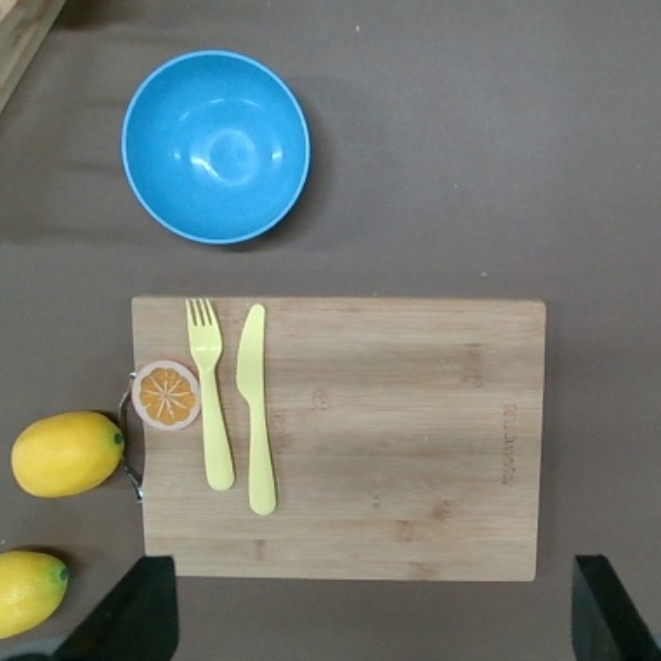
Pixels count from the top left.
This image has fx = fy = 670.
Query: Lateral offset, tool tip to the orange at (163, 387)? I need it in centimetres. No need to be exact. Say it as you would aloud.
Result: left by nineteen centimetres
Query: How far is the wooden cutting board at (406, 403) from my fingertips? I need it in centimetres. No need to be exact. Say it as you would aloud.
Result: thirty-eight centimetres
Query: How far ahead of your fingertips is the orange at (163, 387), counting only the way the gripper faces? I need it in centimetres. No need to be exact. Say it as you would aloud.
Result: thirty-seven centimetres
